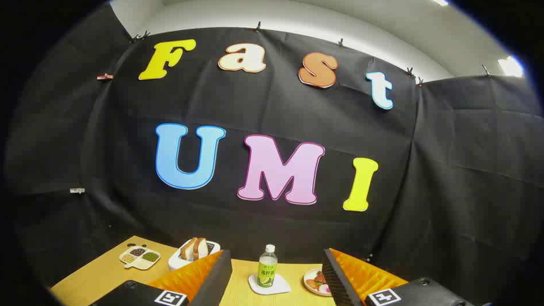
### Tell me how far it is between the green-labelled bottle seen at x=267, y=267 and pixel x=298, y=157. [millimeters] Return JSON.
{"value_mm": 539}

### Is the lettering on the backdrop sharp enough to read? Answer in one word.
Yes

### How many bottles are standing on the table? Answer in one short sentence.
There is one bottle on the table.

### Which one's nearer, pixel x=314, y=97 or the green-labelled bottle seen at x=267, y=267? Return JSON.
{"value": "green-labelled bottle seen at x=267, y=267"}

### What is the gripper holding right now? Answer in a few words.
Nothing, it's empty.

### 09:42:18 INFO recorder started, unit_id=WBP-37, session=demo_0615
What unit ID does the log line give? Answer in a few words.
WBP-37

